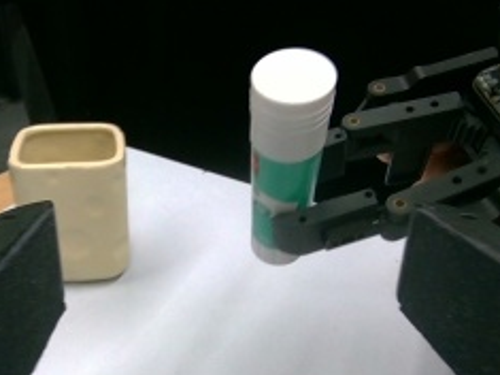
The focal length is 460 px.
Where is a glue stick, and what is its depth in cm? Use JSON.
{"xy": [290, 154], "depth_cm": 15.2}
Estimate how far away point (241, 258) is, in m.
0.417
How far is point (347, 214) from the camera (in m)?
0.174
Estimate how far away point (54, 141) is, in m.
0.378
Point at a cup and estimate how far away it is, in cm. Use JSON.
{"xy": [71, 212], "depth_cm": 33.4}
